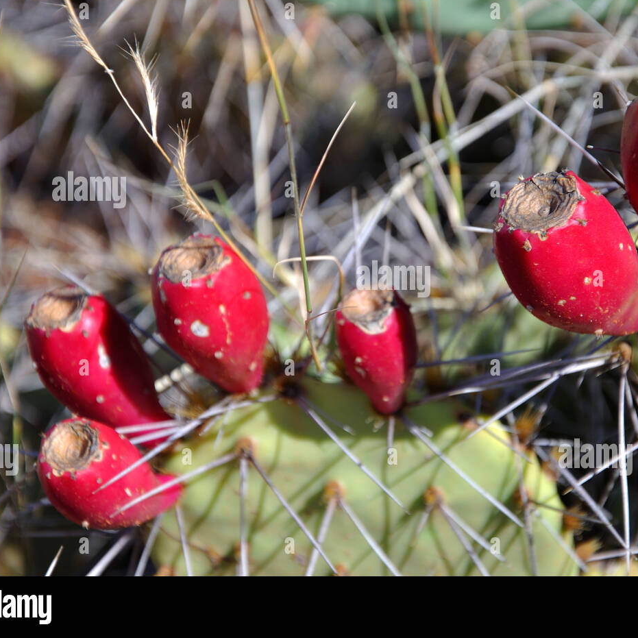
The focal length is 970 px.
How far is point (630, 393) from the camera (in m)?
0.290
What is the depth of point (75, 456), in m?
0.260
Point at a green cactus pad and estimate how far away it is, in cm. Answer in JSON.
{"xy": [377, 514], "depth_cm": 29.5}
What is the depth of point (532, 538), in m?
0.293
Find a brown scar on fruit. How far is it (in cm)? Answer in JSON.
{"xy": [541, 203], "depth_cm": 22.6}
